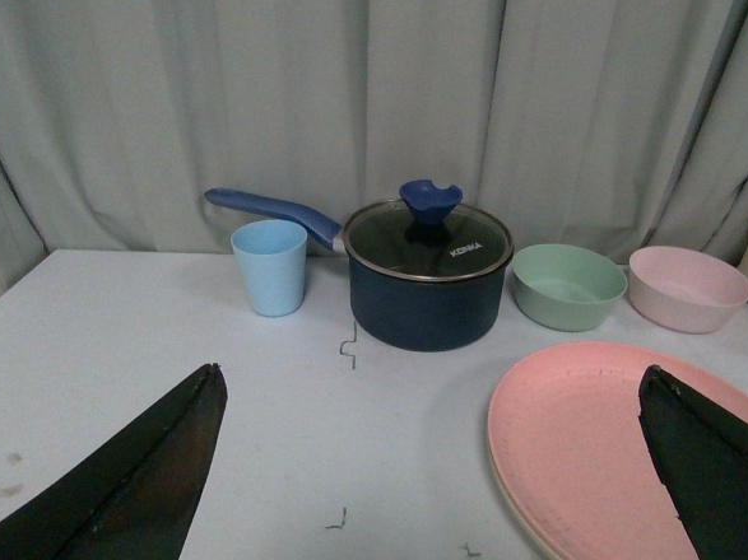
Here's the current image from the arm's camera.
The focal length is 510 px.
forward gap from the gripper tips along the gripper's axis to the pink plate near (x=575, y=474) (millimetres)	165
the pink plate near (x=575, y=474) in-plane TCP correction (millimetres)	right 138 / down 250
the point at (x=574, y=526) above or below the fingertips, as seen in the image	below
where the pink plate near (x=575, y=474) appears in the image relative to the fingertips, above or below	below
